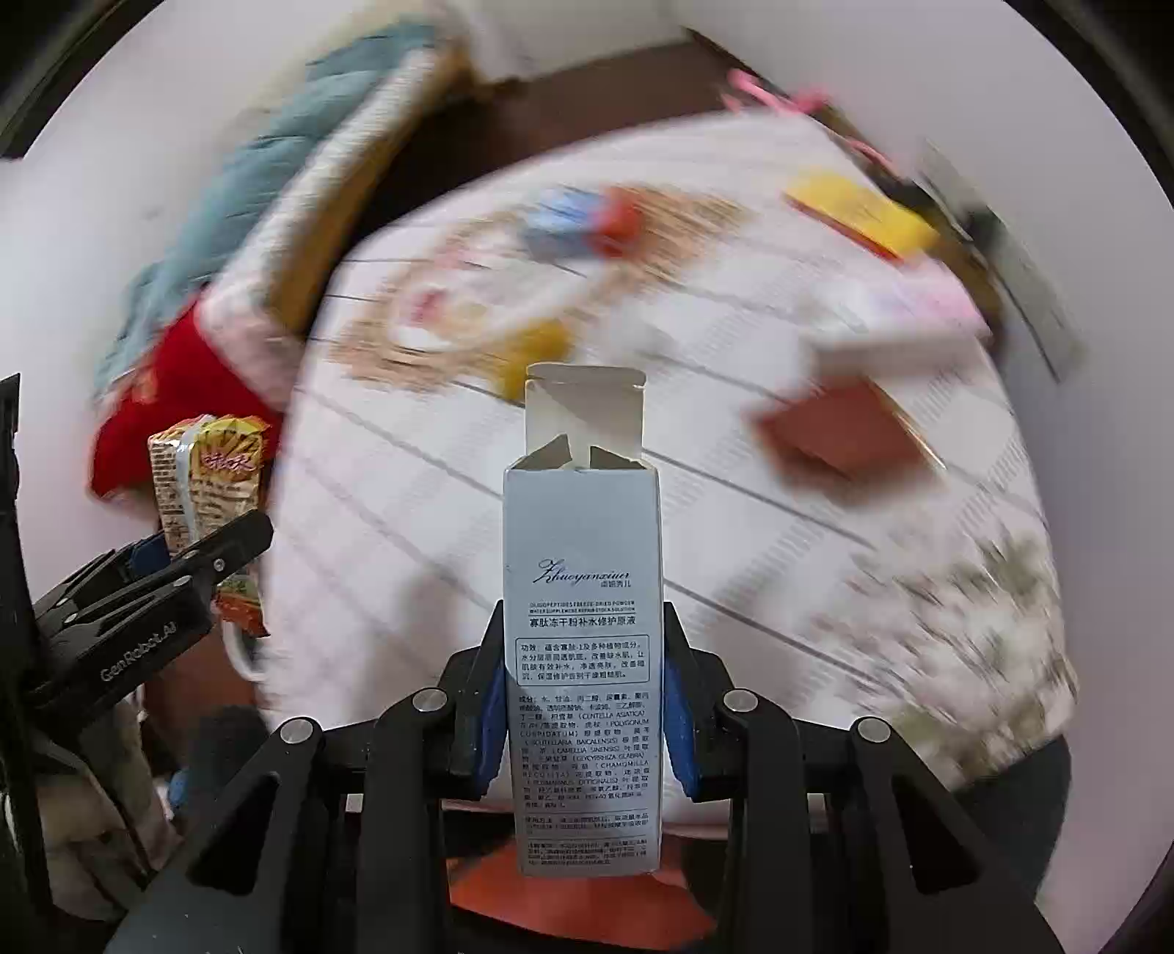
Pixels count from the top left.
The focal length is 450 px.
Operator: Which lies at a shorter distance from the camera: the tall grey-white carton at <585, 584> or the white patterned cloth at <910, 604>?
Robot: the tall grey-white carton
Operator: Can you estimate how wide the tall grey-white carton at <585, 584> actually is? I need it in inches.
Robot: approx. 1.3 in
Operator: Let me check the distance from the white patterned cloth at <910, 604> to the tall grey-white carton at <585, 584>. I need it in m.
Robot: approx. 0.166 m
